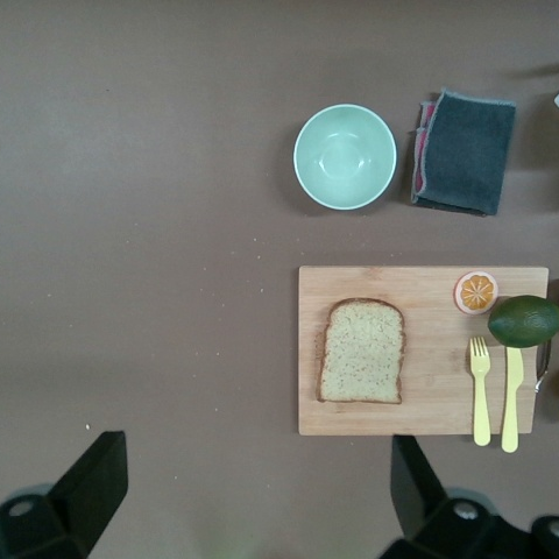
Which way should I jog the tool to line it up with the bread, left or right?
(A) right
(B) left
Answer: A
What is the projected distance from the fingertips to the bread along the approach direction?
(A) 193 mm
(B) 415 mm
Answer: B
